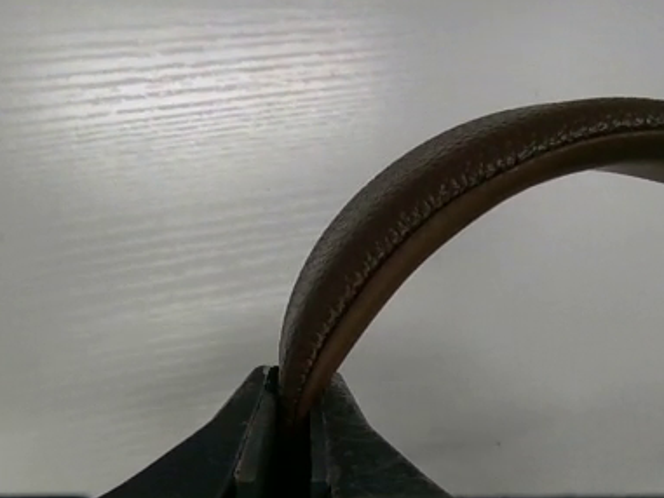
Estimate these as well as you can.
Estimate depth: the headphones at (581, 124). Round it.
12 centimetres
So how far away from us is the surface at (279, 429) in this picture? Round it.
12 centimetres
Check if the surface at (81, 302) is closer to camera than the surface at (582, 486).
yes
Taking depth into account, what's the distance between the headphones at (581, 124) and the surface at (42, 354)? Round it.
18 centimetres
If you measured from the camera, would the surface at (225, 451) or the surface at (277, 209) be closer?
the surface at (225, 451)
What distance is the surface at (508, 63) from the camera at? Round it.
30 centimetres
